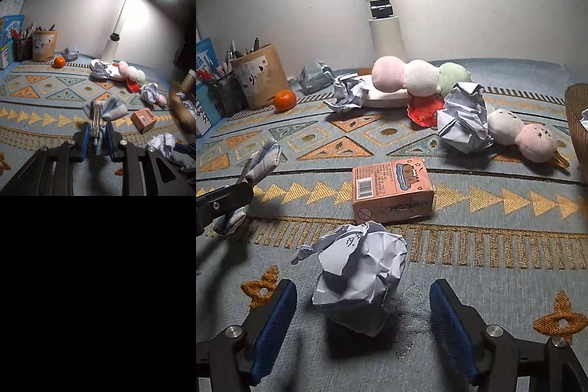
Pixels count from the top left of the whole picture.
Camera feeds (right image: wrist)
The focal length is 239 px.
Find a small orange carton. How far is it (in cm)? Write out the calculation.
Location: (394, 189)
Endpoints: (352, 198), (433, 186)
Span in pixels = √((433 - 352)² + (198 - 186)²) = 82 px
Physical span ≈ 5.6 cm
Depth = focal length × physical span / span in pixels = 239 × 5.6 / 82 = 16.3 cm
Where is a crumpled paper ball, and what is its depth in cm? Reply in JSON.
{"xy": [361, 282], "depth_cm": 10.1}
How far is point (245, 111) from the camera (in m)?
0.435
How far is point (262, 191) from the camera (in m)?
0.230
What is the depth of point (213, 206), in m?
0.140
